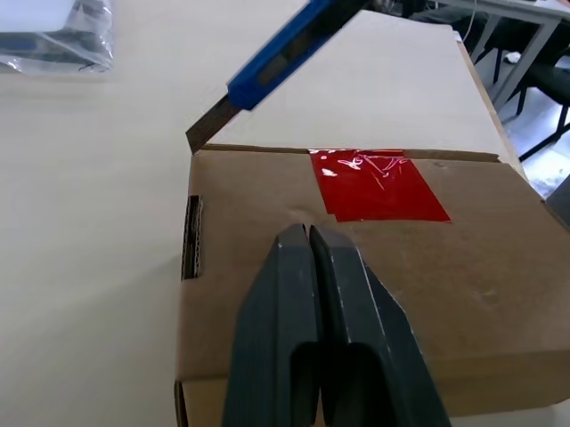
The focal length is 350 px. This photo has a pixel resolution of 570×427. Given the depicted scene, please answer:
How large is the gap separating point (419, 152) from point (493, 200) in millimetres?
36

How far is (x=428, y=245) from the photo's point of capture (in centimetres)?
11.4

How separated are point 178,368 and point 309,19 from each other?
0.335 ft

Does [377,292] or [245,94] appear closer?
[377,292]

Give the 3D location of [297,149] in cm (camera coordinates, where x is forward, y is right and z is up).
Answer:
(14.5, 0.6, 2.7)

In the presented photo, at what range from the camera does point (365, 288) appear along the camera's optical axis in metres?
0.067

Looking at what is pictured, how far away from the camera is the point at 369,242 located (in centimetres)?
11.1

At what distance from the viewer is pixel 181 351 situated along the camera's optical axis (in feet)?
0.263

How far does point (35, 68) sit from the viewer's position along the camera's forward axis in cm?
26.3

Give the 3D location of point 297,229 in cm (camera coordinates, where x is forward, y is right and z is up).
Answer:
(9.2, 0.3, -0.4)

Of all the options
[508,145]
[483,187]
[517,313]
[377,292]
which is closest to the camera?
[377,292]

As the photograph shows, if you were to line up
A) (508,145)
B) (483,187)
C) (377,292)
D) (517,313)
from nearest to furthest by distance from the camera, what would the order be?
1. (377,292)
2. (517,313)
3. (483,187)
4. (508,145)

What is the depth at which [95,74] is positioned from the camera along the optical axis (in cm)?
26.8

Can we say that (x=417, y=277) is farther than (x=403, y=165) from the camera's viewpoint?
No

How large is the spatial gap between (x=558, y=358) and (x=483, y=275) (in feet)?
0.091

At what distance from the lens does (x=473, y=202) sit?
13.2 cm

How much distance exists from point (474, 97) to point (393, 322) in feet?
1.160

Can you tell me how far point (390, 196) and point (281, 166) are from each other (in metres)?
0.042

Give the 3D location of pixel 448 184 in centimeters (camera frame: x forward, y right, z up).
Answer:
(13.9, 6.5, 1.2)

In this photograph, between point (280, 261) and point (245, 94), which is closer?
point (280, 261)

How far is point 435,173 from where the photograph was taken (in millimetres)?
143

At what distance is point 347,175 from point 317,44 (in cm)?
4.9

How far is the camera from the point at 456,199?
5.20 inches
